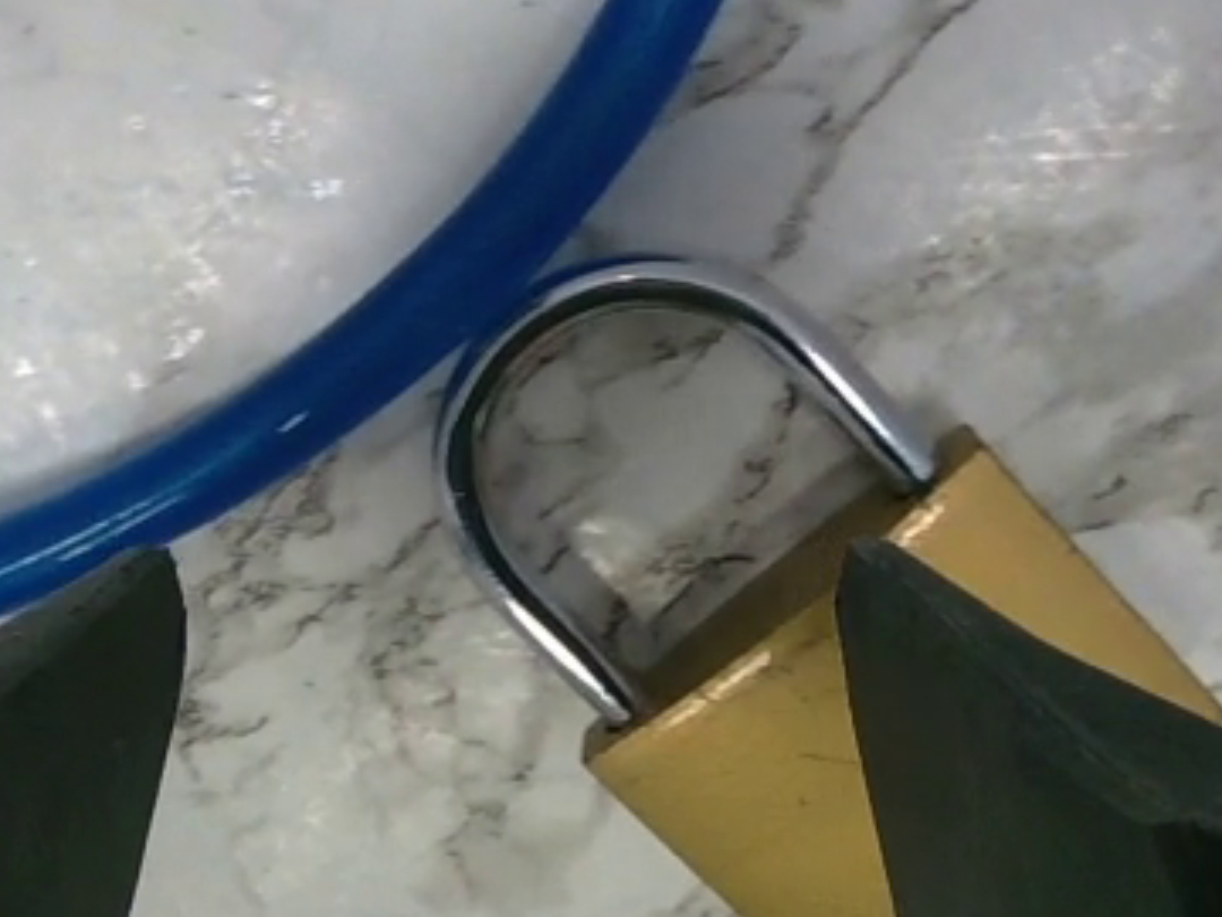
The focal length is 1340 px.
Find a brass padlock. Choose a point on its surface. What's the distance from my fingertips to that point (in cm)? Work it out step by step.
Where the fingertips would meet: at (507, 578), depth ≈ 14.9 cm
Brass padlock: at (724, 748), depth ≈ 16.5 cm
Forward = object depth − fingertip depth = 16.5 − 14.9 = 1.6 cm
Right of the fingertips ≈ 2.6 cm
Down from the fingertips ≈ 2.3 cm
Total distance = √(forward² + right² + down²) = √(1.6² + 2.6² + 2.3²) = 3.8 cm
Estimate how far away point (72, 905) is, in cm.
11.5
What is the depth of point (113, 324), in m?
0.17
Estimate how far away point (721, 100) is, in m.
0.16
